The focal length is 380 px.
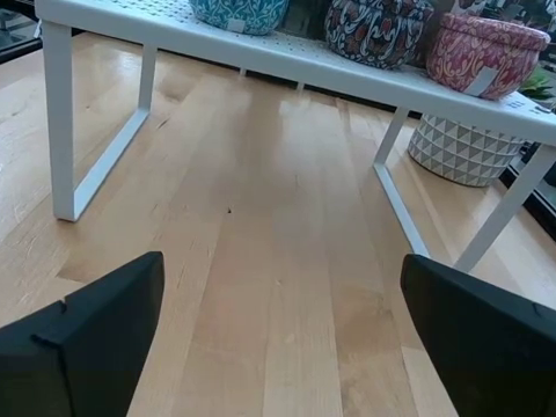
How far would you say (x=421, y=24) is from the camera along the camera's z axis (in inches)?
8.83

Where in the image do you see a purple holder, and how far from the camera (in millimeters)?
(483, 56), 221 millimeters

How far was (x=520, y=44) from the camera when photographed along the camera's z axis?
21.8 cm

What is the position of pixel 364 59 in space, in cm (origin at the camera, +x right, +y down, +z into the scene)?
(5.2, -9.1, 23.2)

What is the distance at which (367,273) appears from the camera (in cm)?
32.0

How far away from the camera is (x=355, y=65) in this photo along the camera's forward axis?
22.6cm

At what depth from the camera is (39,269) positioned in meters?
0.233

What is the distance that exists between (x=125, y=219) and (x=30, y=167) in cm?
10.4

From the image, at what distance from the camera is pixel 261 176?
40.1 centimetres

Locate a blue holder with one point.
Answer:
(235, 12)

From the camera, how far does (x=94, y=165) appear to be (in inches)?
13.31

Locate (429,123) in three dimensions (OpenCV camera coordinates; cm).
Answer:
(20.7, -11.7, 53.1)

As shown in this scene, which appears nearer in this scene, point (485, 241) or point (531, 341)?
point (531, 341)

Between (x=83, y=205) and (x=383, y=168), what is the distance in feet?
1.170

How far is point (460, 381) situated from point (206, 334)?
174 mm

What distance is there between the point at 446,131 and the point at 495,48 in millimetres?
304

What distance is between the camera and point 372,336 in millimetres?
268

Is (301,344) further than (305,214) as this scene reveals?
No
